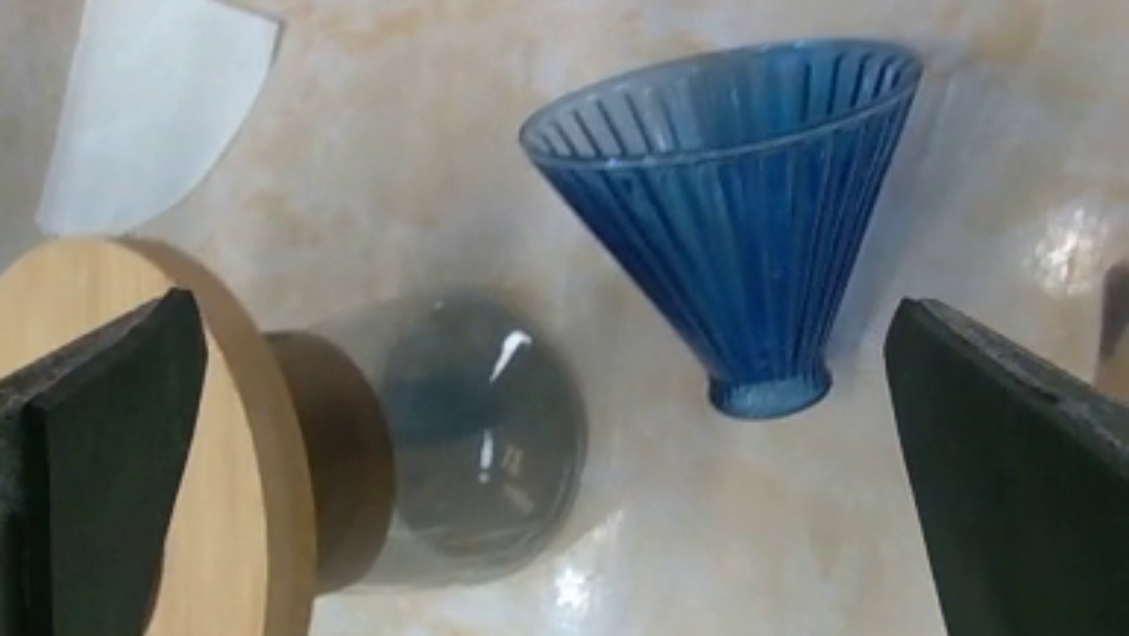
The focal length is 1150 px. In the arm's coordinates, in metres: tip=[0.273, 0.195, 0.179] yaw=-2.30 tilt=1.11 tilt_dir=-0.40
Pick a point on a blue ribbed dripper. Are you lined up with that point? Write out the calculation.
Blue ribbed dripper: at (746, 203)
Going straight down, the gripper lands at: (918, 326)
Error right in the image ≈ -0.016 m
Error up in the image ≈ 0.025 m
Image right, in the arm's axes = (cos(yaw), sin(yaw)) = (cos(-2.30), sin(-2.30)) = (-0.666, -0.746)
Image up, in the arm's axes = (-sin(yaw), cos(yaw)) = (0.746, -0.666)
Move = error right · image right + error up · image up = -0.016 · (-0.666, -0.746) + 0.025 · (0.746, -0.666) = (0.029, -0.005) m
Goal = tip + move = (0.273, 0.195) + (0.029, -0.005) = (0.302, 0.190) m
Length of the move = √(0.029² + (-0.005)²) = 0.029 m
Lined up (within 0.02 m)? 0.029 ≥ 0.02, so no
